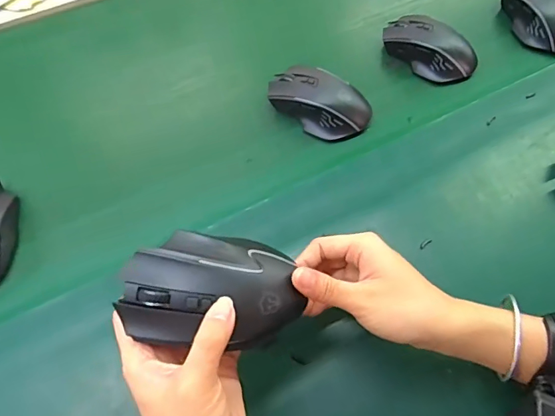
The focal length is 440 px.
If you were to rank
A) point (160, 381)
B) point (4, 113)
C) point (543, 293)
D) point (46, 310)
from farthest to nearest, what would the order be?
1. point (4, 113)
2. point (46, 310)
3. point (543, 293)
4. point (160, 381)

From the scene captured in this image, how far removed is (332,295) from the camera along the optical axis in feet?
0.995

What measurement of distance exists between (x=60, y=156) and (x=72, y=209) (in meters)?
0.099

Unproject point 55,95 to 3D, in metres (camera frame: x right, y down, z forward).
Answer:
(-0.375, -0.197, 0.802)

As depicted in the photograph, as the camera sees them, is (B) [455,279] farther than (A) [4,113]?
No

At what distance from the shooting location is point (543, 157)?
41.3 cm

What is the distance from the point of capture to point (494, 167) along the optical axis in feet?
1.374

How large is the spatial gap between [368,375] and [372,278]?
0.303 feet

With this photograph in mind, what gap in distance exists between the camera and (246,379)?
1.208 feet

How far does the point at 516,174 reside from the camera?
41.0 cm

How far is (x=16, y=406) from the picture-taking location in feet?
1.327

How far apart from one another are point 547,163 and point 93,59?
0.743 meters

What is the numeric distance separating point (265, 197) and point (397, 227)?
0.135 m

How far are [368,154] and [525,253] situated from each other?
0.180 meters

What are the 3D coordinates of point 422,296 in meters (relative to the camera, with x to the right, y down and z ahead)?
(0.104, 0.062, 0.301)

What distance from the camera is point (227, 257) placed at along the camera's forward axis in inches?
11.66

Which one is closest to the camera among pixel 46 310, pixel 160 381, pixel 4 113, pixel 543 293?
pixel 160 381

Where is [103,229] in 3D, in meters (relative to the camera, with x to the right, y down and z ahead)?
(-0.162, 0.018, 0.449)

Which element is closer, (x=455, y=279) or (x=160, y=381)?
(x=160, y=381)

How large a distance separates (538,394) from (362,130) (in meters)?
0.294

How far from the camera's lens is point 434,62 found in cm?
47.4

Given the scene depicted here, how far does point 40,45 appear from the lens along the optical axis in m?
0.758
